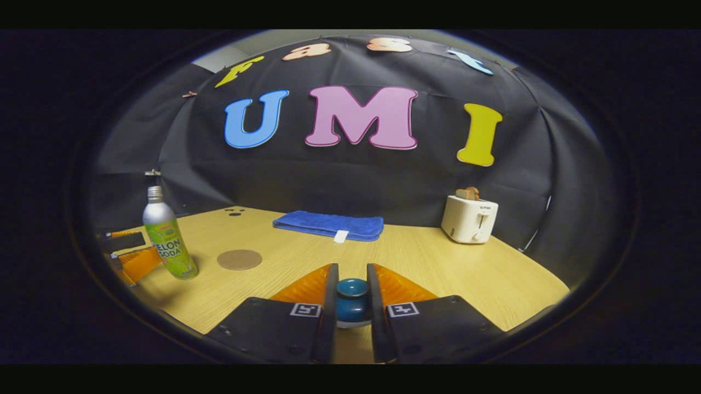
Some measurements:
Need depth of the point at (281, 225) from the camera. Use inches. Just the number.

19.8

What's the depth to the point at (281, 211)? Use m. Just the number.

0.676

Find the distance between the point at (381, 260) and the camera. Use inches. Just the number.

14.2

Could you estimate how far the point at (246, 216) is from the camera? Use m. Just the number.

0.572

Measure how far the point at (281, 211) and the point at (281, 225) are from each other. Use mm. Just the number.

195

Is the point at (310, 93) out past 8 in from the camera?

Yep.

